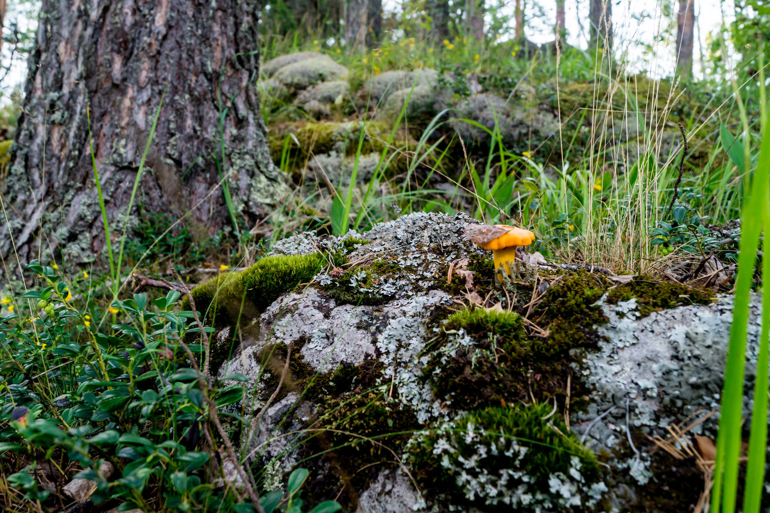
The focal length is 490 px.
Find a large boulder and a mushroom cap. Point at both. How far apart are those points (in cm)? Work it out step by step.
Large boulder: at (466, 375), depth ≈ 30.1 cm
Mushroom cap: at (498, 235), depth ≈ 32.1 cm
Difference across the image ≈ 9.0 cm
Depth difference = 32.1 − 30.1 = 2.0 cm
Total distance = √(difference across the image² + depth difference²) = √(9.0² + 2.0²) = 9.2 cm
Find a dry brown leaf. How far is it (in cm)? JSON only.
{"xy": [484, 232], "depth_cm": 33.3}
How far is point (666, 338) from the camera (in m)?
0.292
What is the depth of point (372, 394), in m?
0.319
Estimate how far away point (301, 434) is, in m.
0.308
